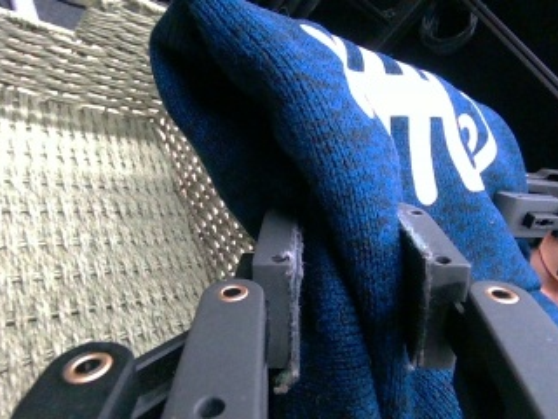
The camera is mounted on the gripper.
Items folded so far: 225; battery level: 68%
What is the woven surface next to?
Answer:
The blue knit fabric
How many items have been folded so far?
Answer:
225 items
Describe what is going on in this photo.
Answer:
Dark gray gripper jaws are around a fold of blue knit fabric with white markings on it. A light-colored woven basket or similar woven item is on the left. Another gripper-like part and a bit of someone's skin show at the right edge.
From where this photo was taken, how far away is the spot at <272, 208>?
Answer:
Approximately 10.3 centimetres.
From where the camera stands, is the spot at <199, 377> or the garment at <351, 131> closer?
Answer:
The spot at <199, 377>, by the look of it.
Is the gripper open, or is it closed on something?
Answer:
The gripper is closed on a fold of the fabric, with its jaws held apart by the cloth.
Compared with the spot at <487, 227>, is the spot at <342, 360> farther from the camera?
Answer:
no
